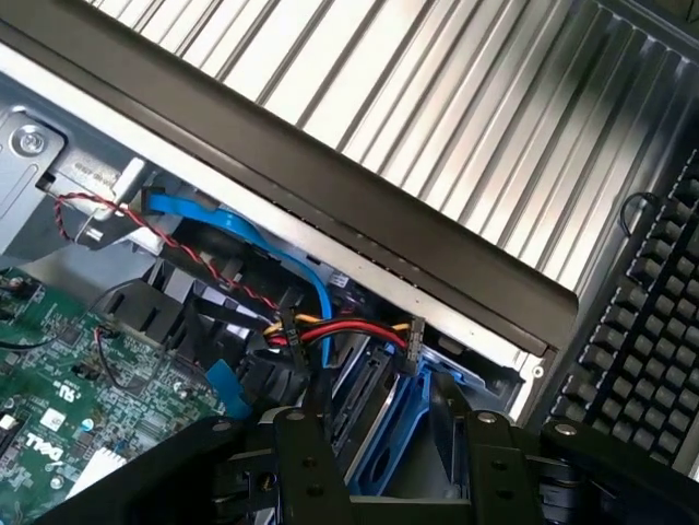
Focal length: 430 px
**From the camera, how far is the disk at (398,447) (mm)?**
about 218 millimetres

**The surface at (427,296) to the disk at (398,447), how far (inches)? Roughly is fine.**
about 3 inches

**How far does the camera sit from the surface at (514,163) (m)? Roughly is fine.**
about 0.39 metres

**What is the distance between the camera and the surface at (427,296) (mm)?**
about 187 millimetres

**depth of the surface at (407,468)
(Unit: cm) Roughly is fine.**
about 22 centimetres

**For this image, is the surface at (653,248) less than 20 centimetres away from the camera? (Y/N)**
N

